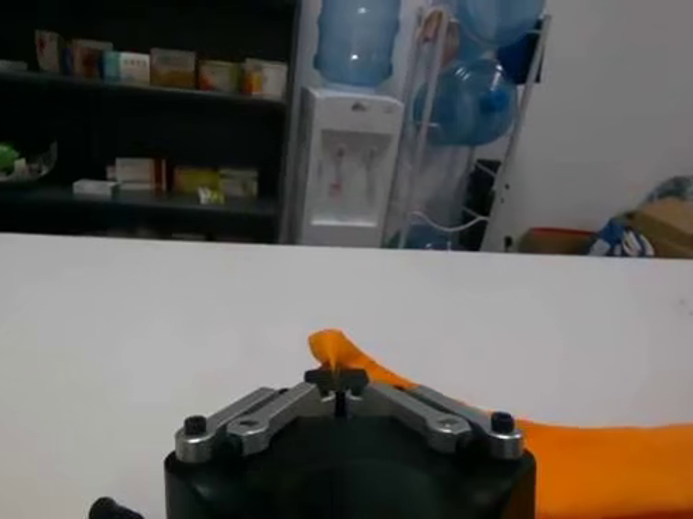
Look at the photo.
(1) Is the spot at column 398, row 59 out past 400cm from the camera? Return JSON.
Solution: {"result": false}
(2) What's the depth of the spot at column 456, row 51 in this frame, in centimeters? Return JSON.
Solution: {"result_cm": 157.6}
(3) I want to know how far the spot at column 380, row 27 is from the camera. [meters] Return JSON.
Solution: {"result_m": 1.471}
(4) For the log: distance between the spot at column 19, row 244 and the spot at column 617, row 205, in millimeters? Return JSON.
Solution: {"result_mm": 2418}
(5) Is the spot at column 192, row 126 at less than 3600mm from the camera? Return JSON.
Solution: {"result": true}
